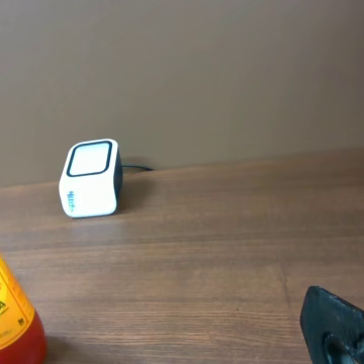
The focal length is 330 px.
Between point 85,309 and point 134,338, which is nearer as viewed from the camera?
point 134,338

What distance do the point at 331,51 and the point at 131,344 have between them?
0.51 metres

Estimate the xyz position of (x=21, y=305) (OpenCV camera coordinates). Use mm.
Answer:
(-129, 99, 249)

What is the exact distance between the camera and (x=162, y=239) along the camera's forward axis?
437 millimetres

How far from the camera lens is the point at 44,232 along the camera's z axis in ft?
1.60

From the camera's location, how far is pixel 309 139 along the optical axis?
23.75 inches

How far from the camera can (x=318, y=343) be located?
9.1 centimetres

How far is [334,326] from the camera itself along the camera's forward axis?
0.08 meters

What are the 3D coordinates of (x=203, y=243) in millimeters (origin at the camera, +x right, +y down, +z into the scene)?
(26, 78, 419)

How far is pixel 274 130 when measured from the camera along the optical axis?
598mm

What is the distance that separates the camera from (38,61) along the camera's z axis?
0.55m

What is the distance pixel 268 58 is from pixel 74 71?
1.067 ft

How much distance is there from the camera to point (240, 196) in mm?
511

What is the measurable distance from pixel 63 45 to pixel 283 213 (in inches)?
17.36

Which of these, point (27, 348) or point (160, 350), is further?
point (160, 350)

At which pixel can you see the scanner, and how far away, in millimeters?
(92, 179), 492 millimeters

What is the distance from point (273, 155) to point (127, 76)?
0.30 meters

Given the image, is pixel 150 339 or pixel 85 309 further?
pixel 85 309
